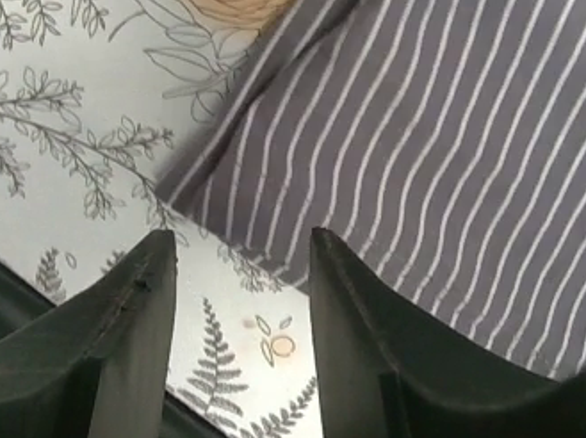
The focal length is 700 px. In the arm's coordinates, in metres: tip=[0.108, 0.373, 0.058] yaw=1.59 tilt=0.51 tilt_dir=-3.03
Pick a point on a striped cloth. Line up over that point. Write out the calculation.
Striped cloth: at (538, 91)
Spot straight below the gripper: (252, 170)
Gap right in the picture ≈ 0.073 m
Gap up in the picture ≈ 0.024 m
Picture right, in the arm's axes = (cos(yaw), sin(yaw)) = (cos(1.59), sin(1.59)) = (-0.019, 1.000)
Picture up, in the arm's axes = (-sin(yaw), cos(yaw)) = (-1.000, -0.019)
Move = gap right × picture right + gap up × picture up = 0.073 × (-0.019, 1.000) + 0.024 × (-1.000, -0.019) = (-0.025, 0.073) m
New position = tip + move = (0.108, 0.373) + (-0.025, 0.073) = (0.083, 0.446) m
Length of the move = √((-0.025)² + 0.073²) = 0.077 m
Lined up to begin with (within 0.02 m)? 0.077 ≥ 0.02, so no
